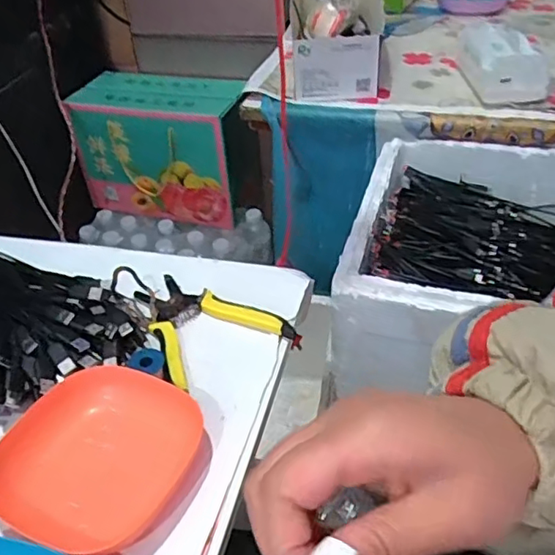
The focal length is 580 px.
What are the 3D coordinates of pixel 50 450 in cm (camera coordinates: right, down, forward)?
(-16.9, 12.9, 43.6)

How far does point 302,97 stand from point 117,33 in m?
0.479

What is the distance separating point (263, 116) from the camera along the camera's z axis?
0.844 metres

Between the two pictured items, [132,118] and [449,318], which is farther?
[132,118]

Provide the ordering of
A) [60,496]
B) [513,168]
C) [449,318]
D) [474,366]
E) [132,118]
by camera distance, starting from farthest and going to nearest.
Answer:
1. [132,118]
2. [513,168]
3. [449,318]
4. [60,496]
5. [474,366]

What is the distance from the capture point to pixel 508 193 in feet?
2.631

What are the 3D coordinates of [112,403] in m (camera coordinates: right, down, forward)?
(-0.129, 0.098, 0.457)

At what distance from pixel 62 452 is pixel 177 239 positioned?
2.359 ft

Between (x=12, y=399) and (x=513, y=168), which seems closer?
(x=12, y=399)

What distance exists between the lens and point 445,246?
658mm

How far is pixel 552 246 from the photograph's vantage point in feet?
2.151

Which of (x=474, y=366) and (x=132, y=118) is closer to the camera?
(x=474, y=366)

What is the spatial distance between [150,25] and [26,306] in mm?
734

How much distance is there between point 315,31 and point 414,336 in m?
0.515

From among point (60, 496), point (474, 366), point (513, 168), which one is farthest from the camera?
point (513, 168)

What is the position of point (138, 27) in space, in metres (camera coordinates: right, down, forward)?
(-0.260, -0.467, 1.085)

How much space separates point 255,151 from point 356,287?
564mm

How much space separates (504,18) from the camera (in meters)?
1.057

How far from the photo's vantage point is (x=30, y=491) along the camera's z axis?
16.33 inches

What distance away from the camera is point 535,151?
2.544 feet

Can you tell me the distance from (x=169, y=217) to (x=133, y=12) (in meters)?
0.380

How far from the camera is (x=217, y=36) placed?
1.058 meters

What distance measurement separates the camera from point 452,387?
271 mm
